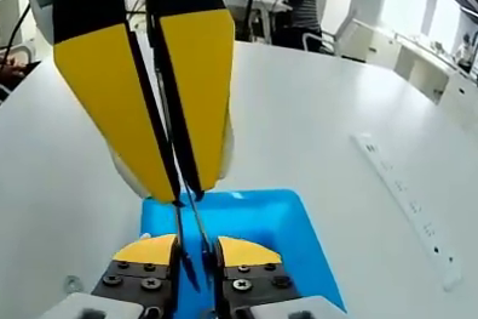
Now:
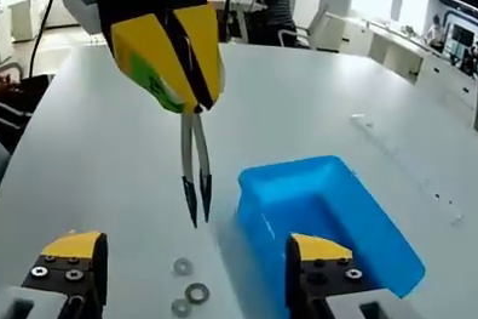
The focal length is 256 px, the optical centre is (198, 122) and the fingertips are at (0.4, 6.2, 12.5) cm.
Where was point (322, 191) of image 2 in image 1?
[276, 230]
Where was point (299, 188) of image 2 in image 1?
[252, 223]
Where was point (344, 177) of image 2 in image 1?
[298, 219]
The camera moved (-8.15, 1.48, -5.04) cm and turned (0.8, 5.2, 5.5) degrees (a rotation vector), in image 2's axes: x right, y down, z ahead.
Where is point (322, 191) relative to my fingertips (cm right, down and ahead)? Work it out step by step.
In image 1: (276, 230)
Lens distortion: too large to triangulate
Estimated depth ≈ 25.7 cm
Right of the camera ≈ 13.9 cm
Down from the camera ≈ 7.7 cm
From the fingertips = (right, down, depth) - fingertips = (13.9, 7.7, 25.7) - (0.4, 6.2, 12.5) = (13.5, 1.5, 13.2) cm
Between the fingers? no
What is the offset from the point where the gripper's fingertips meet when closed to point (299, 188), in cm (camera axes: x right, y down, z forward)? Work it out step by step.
In image 1: (252, 223)
Lens distortion: too large to triangulate
Estimated depth ≈ 25.3 cm
Right of the camera ≈ 10.8 cm
Down from the camera ≈ 7.1 cm
From the fingertips = (right, down, depth) - fingertips = (10.8, 7.1, 25.3) - (0.4, 6.2, 12.5) = (10.4, 0.9, 12.8) cm
Between the fingers? no
